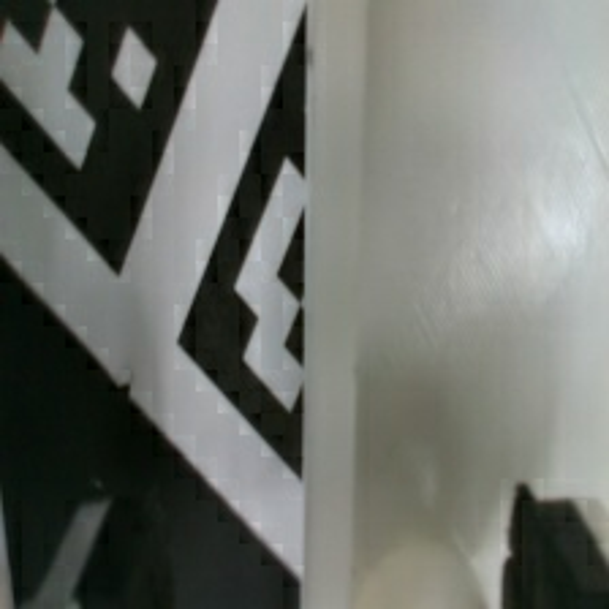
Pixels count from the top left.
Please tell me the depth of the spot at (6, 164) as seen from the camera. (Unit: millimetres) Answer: 81 millimetres
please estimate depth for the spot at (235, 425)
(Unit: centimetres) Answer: 9.0 centimetres
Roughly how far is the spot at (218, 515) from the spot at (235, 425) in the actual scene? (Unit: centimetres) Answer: 1.2 centimetres
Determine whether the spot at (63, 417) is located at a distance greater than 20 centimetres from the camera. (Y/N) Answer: N
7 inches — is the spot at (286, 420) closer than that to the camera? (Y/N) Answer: Y
